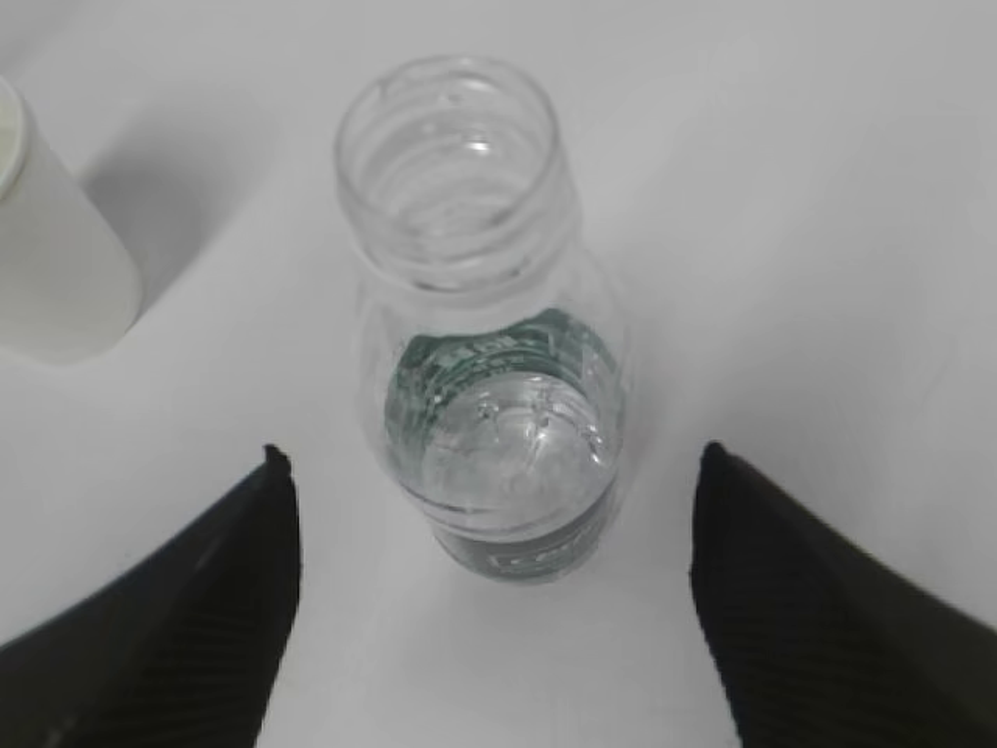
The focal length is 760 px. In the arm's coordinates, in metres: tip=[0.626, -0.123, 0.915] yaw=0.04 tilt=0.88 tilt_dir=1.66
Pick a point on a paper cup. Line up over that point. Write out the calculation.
Paper cup: at (70, 284)
Going straight down, the gripper lands at: (505, 564)
Error right in the picture: about -0.137 m
Error up in the picture: about 0.098 m
Picture right, in the arm's axes = (cos(yaw), sin(yaw)) = (cos(0.04), sin(0.04)) = (0.999, 0.040)
Picture up, in the arm's axes = (-sin(yaw), cos(yaw)) = (-0.040, 0.999)
Move = error right * picture right + error up * picture up = -0.137 * (0.999, 0.040) + 0.098 * (-0.040, 0.999) = (-0.141, 0.092) m
Target = tip + move = (0.626, -0.123) + (-0.141, 0.092) = (0.485, -0.031) m
Distance to move = sqrt((-0.141)^2 + 0.092^2) = 0.168 m
Lined up before moving (within 0.02 m)? 0.168 >= 0.02, so no
